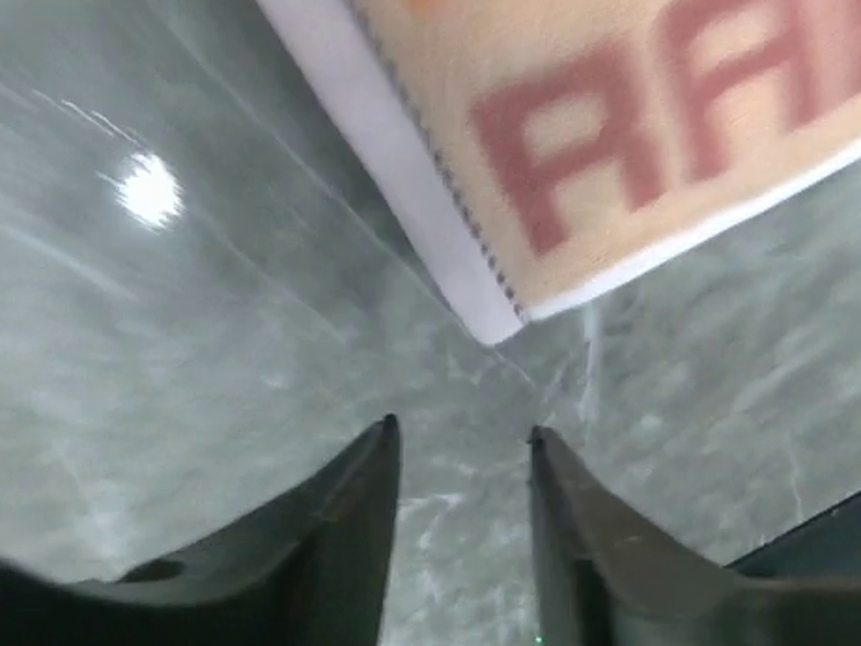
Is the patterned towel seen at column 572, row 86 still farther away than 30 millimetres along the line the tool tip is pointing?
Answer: yes
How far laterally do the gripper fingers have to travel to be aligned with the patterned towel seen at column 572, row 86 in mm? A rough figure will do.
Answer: 22 millimetres right
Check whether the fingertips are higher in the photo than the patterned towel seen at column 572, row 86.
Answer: no
